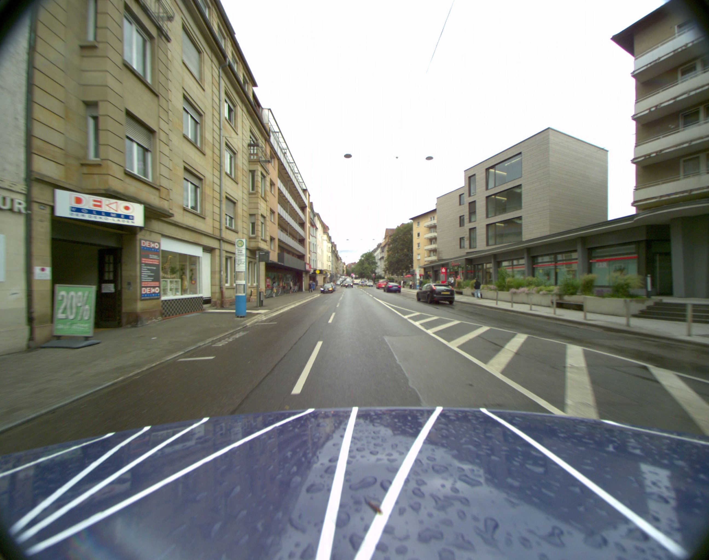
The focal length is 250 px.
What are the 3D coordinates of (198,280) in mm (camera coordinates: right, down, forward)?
(-7941, -120, 12572)

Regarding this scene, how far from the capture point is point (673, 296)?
39.5 ft

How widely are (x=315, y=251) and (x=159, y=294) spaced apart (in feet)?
134

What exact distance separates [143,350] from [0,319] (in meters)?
2.54

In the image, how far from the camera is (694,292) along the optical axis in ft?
38.2

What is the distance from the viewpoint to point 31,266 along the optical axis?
19.0 ft

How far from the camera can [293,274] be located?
3672cm

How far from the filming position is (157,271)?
955 centimetres

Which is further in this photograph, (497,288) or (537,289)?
(497,288)

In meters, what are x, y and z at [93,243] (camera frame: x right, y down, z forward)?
(-8.14, -1.21, 7.72)

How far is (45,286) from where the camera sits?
19.9 ft

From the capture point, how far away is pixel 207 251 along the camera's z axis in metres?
13.4

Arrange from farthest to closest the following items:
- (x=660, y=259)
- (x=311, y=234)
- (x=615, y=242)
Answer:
(x=311, y=234) > (x=615, y=242) > (x=660, y=259)

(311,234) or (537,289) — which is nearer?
(537,289)

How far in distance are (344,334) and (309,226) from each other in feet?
124

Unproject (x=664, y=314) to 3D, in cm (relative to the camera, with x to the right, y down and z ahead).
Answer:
(1240, 126, 1000)

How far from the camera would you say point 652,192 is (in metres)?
14.9

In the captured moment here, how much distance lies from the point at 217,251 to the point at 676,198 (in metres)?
25.9

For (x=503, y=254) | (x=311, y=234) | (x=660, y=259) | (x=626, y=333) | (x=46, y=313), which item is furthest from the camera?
(x=311, y=234)

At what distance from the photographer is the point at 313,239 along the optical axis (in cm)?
4919

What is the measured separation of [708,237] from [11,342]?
24.2 meters

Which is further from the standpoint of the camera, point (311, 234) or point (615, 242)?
point (311, 234)

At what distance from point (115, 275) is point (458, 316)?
13637mm
